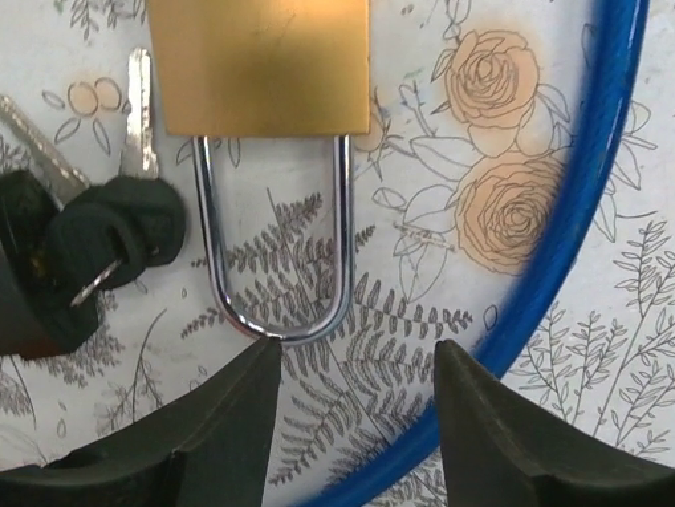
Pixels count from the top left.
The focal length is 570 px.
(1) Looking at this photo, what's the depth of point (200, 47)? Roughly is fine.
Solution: ~15 cm
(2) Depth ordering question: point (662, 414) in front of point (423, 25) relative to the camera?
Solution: no
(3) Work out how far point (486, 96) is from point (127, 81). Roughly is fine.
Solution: ~10 cm
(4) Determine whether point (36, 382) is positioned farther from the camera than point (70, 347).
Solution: yes
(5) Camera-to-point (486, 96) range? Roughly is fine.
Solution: ~16 cm
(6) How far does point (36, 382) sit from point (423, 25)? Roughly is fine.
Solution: ~18 cm
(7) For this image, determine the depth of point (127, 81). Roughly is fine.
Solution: ~17 cm
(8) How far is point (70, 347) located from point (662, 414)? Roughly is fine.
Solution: ~20 cm
